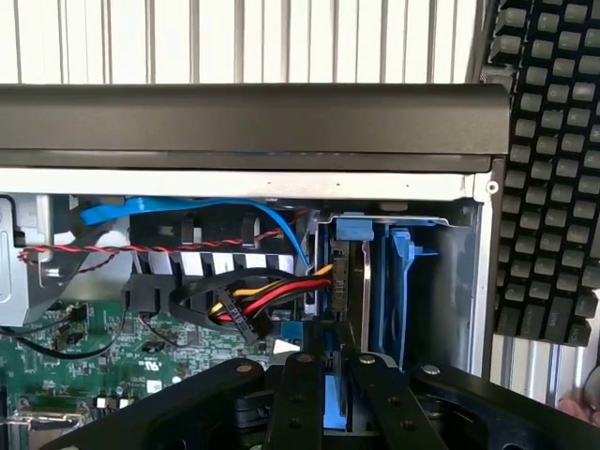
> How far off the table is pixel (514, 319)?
about 3.4 centimeters
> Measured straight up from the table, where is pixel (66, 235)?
about 15.4 centimeters
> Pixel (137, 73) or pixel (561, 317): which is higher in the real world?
pixel (561, 317)
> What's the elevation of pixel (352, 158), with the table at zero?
about 17.5 centimeters
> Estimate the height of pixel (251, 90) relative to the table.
about 17.3 centimeters
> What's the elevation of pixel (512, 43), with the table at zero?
about 3.9 centimeters
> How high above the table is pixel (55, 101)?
about 17.5 centimeters
